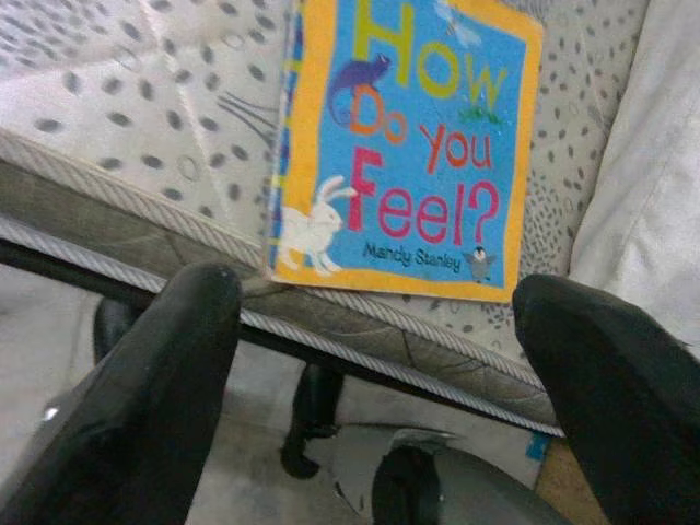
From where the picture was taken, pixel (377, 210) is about 241 mm away.
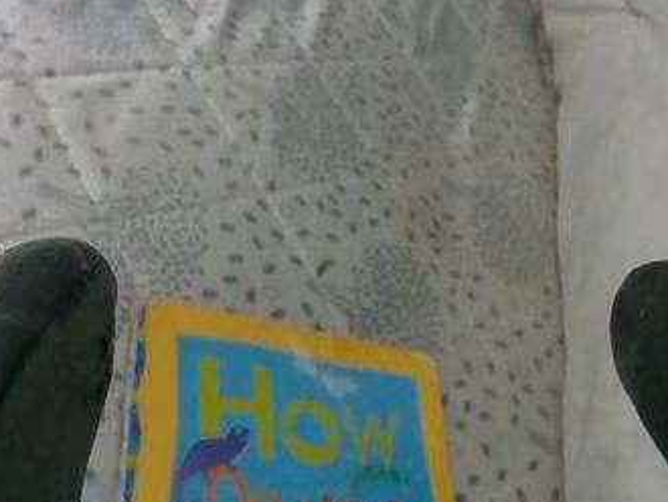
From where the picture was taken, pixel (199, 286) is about 421 mm away.
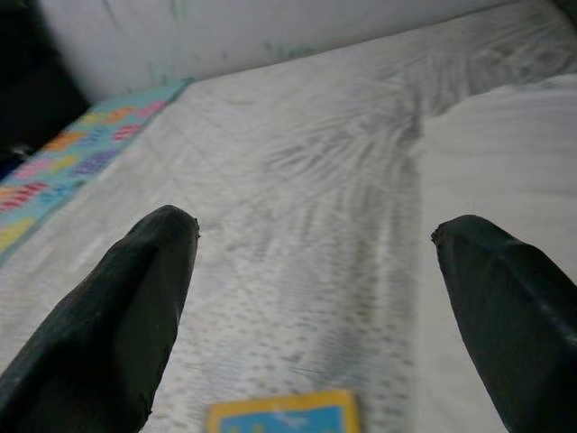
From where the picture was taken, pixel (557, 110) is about 398 mm away.
